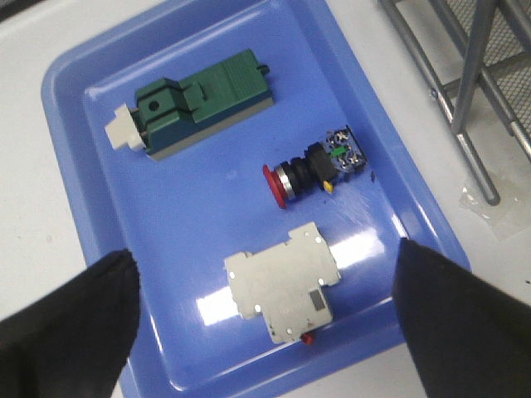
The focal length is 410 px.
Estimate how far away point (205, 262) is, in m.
0.339
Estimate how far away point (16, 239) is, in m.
0.382
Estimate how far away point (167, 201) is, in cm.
35.9
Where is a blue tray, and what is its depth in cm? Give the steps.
Position in the image: (191, 209)
Endpoints: (85, 255), (393, 127)
Apparent size = sqrt((393 - 85)**2 + (255 - 127)**2) = 334 px
Real size ~ 26.4 cm
Distance = focal length * real size / apparent size = 410 * 26.4 / 334 = 32.4 cm
